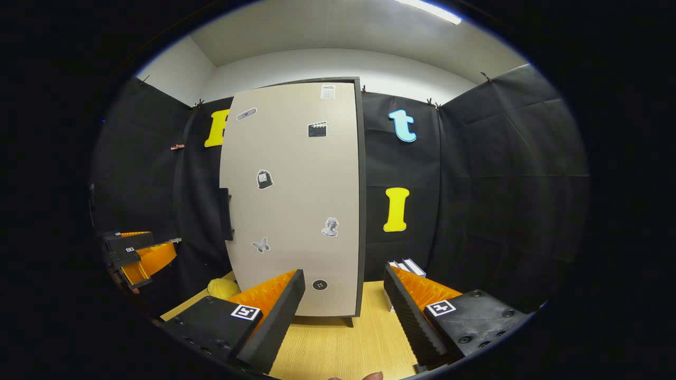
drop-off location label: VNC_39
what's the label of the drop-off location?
The drop-off location label is VNC_39.
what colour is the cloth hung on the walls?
The cloth on the walls is black.
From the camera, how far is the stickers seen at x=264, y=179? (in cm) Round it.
35
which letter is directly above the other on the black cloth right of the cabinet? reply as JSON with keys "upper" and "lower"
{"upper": "t", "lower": "I"}
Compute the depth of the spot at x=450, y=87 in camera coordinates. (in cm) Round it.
102
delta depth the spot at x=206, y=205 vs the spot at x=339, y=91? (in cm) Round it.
42
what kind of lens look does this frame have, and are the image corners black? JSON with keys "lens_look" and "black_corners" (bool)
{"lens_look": "fisheye", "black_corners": true}
